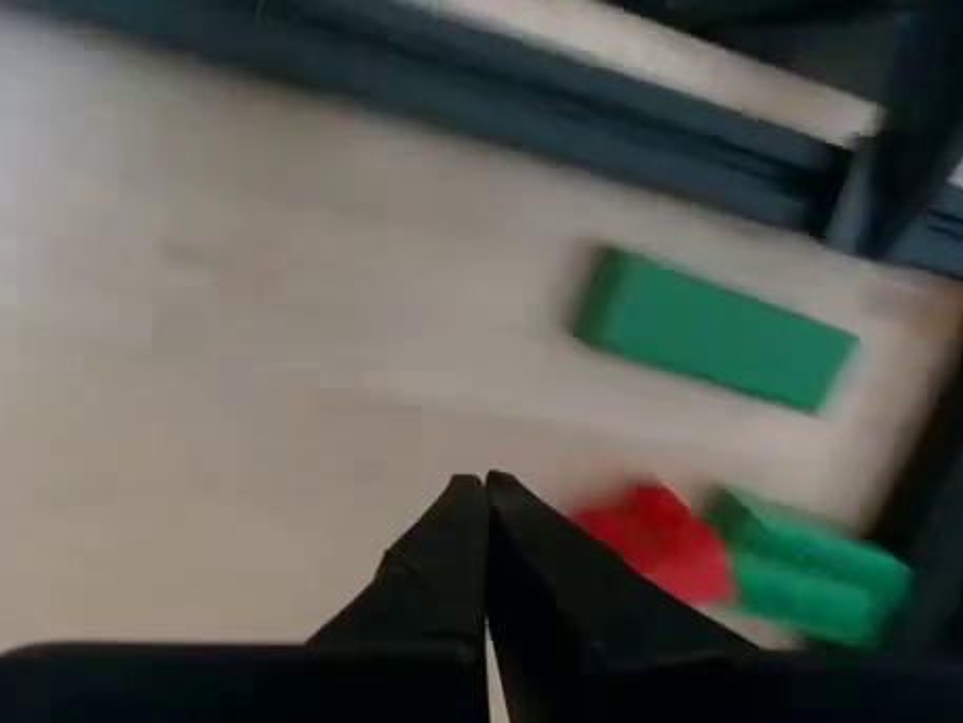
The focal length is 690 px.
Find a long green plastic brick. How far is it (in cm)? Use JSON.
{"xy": [658, 317], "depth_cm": 16.0}
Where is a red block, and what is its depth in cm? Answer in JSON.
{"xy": [643, 523], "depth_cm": 17.9}
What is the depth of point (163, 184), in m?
0.137
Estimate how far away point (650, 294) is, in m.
0.158
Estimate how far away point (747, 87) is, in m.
0.159
